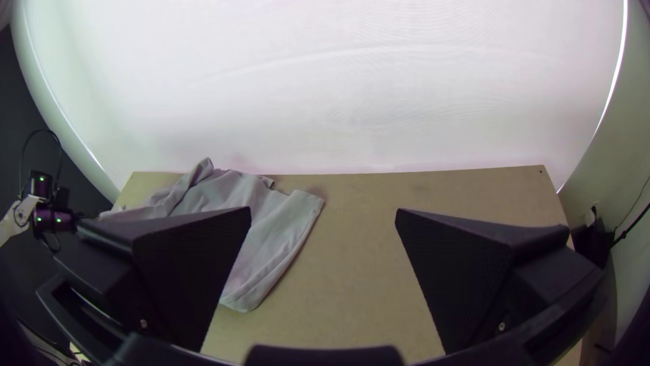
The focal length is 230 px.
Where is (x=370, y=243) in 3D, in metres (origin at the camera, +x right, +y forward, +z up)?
(0.072, 0.339, -0.139)

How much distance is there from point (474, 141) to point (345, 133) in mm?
252

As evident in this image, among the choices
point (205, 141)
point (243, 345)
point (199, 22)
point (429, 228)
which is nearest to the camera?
point (429, 228)

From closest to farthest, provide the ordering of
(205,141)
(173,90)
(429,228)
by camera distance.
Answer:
1. (429,228)
2. (173,90)
3. (205,141)

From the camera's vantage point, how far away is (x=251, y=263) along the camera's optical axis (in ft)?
1.139

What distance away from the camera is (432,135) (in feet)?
1.270

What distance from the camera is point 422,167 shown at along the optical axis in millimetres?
435

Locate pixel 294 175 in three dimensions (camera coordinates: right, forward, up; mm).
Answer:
(-59, 473, -44)

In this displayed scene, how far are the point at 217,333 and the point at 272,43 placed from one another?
0.468m

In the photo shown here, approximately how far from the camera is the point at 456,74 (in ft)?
0.998

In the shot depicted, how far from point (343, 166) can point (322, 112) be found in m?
0.124

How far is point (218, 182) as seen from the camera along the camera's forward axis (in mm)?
456

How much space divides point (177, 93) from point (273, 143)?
234mm

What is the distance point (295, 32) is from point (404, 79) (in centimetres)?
17.7

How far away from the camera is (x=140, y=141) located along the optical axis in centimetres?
52.6

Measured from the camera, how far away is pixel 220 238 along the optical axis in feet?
0.255

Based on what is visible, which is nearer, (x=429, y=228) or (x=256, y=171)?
(x=429, y=228)

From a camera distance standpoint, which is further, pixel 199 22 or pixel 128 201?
pixel 128 201

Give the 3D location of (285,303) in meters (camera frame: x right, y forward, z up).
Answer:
(-0.057, 0.294, -0.223)

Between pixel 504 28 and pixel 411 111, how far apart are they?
0.717 ft

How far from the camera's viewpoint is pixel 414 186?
0.395m

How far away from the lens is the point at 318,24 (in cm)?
28.9

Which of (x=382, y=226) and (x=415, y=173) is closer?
(x=382, y=226)
